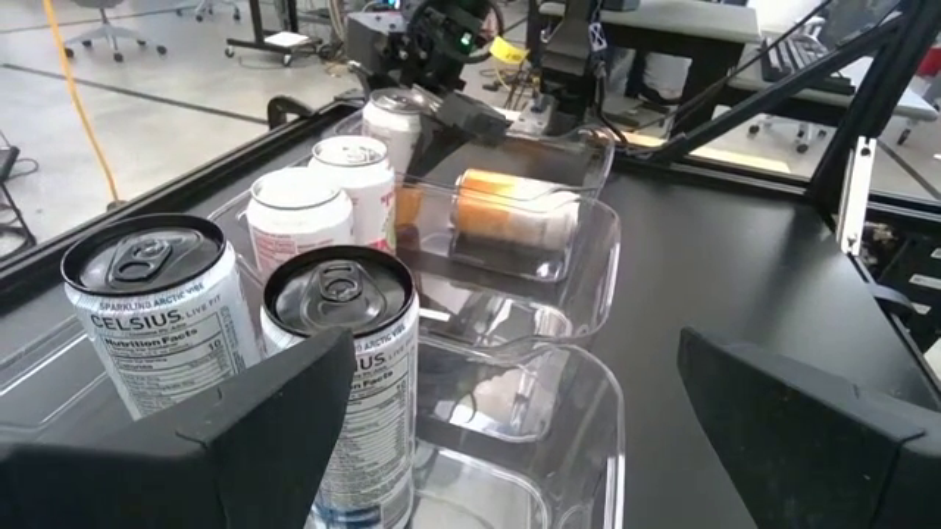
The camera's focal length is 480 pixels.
What is the fingertip distance to the can located at x=155, y=296?
[1] 5.3 inches
[2] 1.1 inches
[3] 2.4 inches
1

